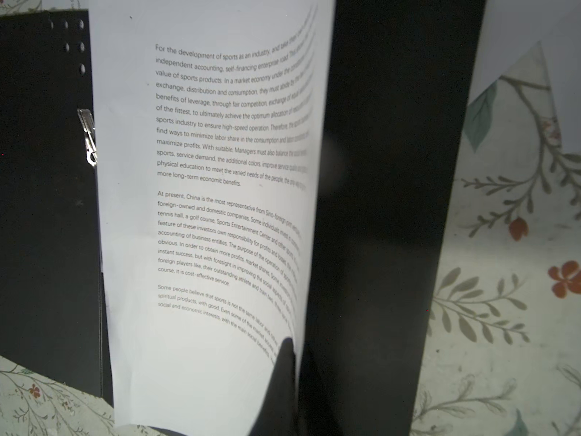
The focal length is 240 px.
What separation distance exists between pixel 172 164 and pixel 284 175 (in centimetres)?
8.3

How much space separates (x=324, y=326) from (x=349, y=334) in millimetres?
16

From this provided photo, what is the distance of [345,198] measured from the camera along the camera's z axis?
14.3 cm

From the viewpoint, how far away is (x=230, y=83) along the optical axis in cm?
15.1

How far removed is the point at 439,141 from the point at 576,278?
3.54 inches

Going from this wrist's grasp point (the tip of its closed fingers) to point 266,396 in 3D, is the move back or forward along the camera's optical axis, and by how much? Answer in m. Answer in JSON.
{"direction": "back", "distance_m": 0.027}

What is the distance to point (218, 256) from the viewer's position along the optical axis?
0.173 metres

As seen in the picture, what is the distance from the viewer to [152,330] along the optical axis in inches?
7.96

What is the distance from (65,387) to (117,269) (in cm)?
15.1

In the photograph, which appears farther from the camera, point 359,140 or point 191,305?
point 191,305

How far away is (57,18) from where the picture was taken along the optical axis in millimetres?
193

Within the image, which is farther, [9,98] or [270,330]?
[9,98]

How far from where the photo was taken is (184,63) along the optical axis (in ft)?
0.520

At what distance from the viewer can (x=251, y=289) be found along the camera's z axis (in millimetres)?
168

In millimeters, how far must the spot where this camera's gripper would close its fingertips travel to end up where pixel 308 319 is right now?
66

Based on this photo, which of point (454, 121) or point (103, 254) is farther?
point (103, 254)

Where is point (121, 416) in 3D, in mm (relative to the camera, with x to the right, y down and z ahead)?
(-152, 168, 229)

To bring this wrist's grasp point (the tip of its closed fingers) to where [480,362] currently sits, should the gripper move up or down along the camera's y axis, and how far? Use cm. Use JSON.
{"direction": "down", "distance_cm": 2.6}

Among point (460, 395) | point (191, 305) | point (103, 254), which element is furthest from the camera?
point (103, 254)

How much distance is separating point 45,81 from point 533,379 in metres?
0.385

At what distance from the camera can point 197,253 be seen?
178mm

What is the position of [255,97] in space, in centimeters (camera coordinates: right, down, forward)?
(-2.1, -6.9, 14.8)

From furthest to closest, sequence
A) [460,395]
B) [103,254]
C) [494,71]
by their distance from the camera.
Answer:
[103,254] > [460,395] > [494,71]

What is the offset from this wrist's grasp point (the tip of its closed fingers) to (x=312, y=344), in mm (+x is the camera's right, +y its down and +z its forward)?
(13, 29, 66)

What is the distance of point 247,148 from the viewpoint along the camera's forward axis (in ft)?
0.507

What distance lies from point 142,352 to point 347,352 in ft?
0.560

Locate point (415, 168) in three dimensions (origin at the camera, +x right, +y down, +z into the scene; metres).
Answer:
(0.068, -0.025, 0.130)
